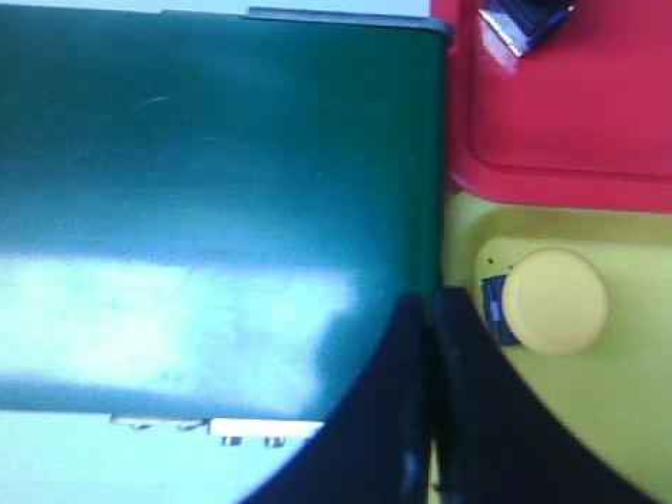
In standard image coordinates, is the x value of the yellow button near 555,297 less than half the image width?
no
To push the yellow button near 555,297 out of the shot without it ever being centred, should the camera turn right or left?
left
